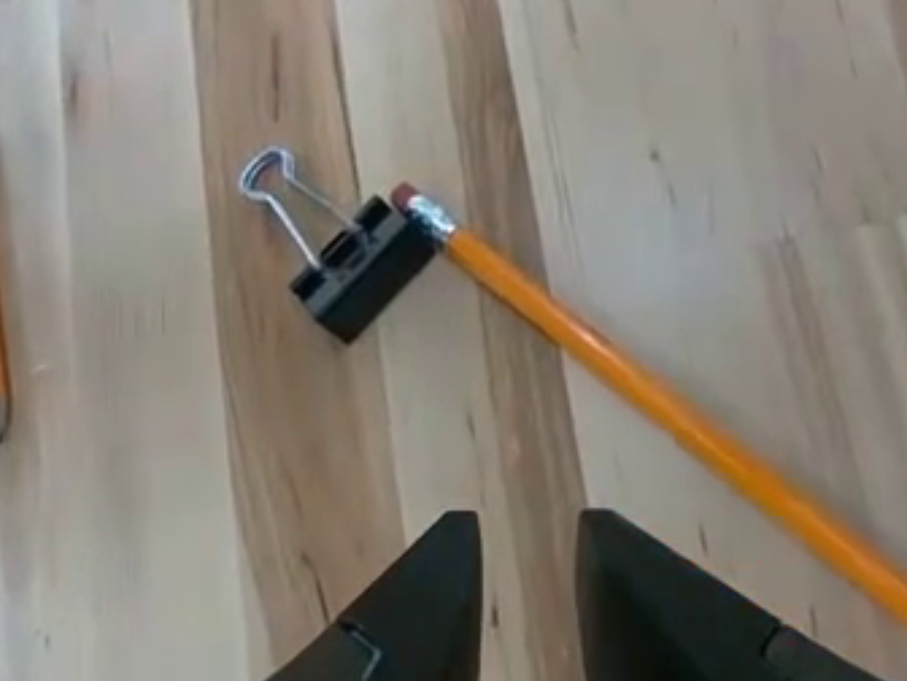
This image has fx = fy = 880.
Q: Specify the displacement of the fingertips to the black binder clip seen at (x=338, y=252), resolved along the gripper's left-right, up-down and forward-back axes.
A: 4.2 centimeters left; 1.6 centimeters up; 12.3 centimeters forward
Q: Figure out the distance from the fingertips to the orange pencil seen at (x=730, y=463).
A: 9.5 centimeters
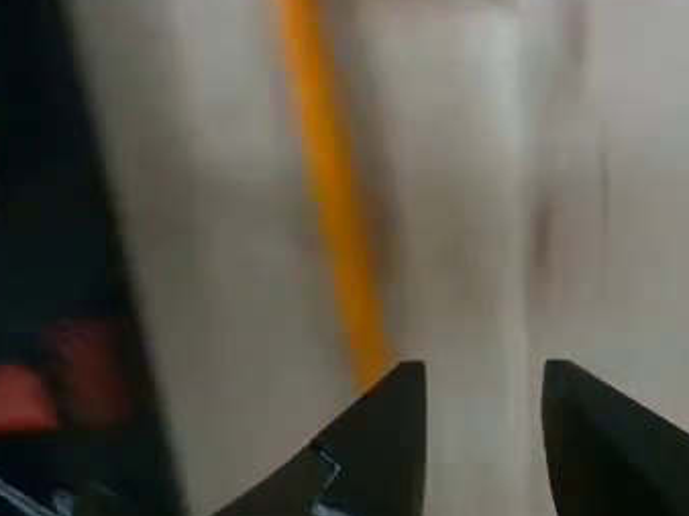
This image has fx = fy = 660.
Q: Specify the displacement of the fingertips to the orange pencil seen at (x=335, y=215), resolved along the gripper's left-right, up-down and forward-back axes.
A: 3.0 centimeters left; 2.3 centimeters up; 2.9 centimeters forward
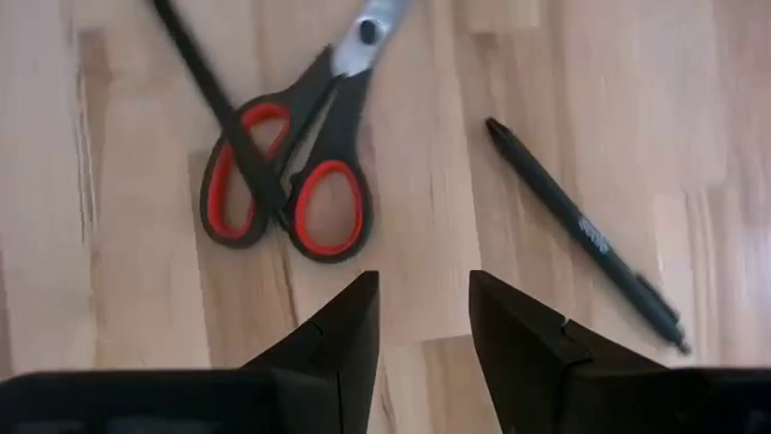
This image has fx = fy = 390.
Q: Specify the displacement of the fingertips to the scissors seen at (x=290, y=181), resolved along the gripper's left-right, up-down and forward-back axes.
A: 5.8 centimeters left; 0.8 centimeters up; 7.8 centimeters forward
